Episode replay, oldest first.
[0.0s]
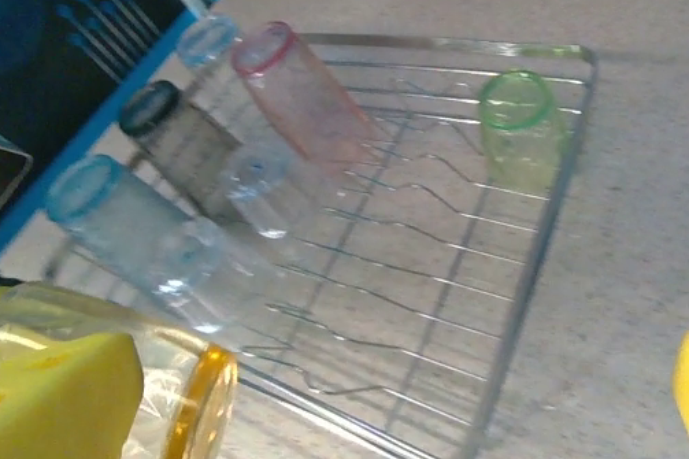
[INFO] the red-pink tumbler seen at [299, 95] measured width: 7.1 centimeters.
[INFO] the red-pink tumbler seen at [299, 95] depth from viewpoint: 46.0 centimeters.
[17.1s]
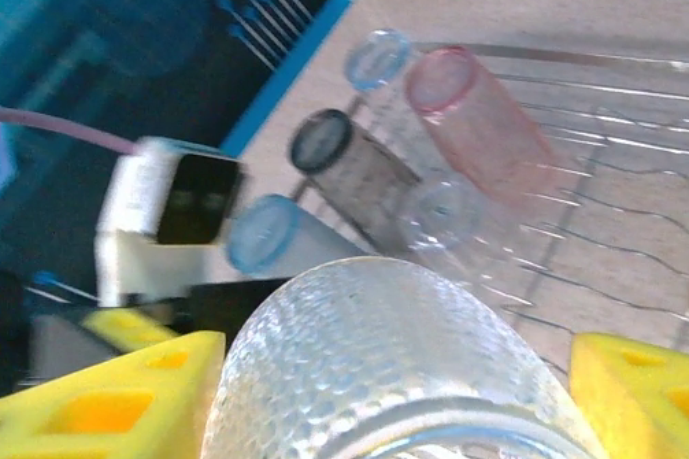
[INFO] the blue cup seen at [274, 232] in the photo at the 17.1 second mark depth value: 39.9 centimeters.
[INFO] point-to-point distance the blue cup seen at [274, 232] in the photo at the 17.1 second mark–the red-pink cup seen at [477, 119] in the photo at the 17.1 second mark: 17.0 centimeters.
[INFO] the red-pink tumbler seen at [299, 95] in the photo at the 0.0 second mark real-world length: 16.0 centimeters.
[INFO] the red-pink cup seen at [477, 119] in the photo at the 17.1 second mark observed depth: 38.3 centimeters.
